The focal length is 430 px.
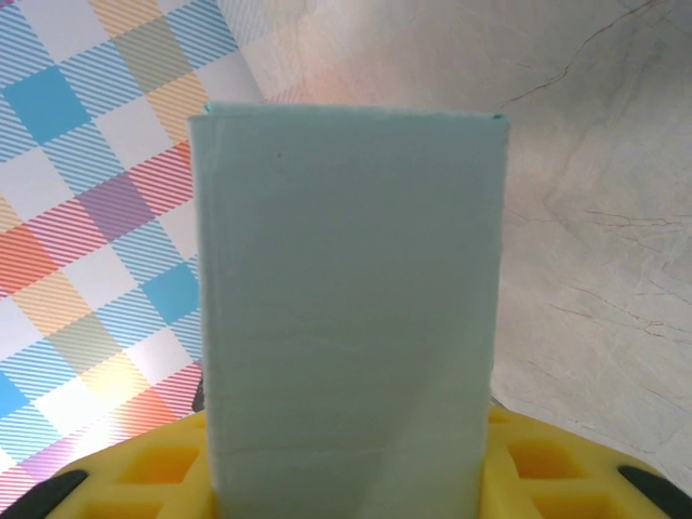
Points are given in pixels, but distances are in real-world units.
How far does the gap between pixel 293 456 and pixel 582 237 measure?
14.9 centimetres

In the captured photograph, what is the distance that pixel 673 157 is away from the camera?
11.4cm

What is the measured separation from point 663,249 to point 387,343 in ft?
0.395

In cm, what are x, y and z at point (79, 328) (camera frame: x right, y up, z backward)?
(-44.2, -11.3, -71.2)

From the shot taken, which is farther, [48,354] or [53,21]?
[48,354]

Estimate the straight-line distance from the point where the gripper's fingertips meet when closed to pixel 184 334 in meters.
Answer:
0.735

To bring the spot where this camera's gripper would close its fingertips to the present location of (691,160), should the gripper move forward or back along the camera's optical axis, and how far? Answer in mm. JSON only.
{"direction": "forward", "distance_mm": 18}

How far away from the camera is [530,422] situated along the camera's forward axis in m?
0.076

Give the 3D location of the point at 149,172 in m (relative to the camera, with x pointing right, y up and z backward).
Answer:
(-0.312, 0.145, -0.690)

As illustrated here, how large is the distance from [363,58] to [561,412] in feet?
0.828

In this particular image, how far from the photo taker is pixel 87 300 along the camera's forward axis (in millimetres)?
705

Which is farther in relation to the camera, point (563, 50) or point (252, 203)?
point (563, 50)

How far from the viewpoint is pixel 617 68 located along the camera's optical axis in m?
0.115

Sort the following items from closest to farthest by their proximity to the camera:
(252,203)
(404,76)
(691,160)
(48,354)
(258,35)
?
(252,203) → (691,160) → (404,76) → (258,35) → (48,354)

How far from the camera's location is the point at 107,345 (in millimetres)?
731

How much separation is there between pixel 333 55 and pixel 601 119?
21.8 cm

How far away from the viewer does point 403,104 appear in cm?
24.4

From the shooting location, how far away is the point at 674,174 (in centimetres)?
11.6

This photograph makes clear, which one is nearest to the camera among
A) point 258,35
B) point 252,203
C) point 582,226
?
point 252,203

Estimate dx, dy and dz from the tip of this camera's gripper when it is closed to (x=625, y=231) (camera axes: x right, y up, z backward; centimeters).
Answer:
(9.5, 4.5, -5.0)

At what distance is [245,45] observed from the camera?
570 mm

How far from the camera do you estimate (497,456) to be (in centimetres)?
6.6

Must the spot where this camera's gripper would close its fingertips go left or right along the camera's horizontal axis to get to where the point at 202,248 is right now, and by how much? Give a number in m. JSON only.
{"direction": "left", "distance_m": 0.020}

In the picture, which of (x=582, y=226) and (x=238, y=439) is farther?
(x=582, y=226)

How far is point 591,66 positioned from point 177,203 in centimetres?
68.6

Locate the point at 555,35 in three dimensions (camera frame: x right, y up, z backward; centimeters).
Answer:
(6.5, 6.9, -12.8)

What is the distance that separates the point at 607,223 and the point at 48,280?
0.781m
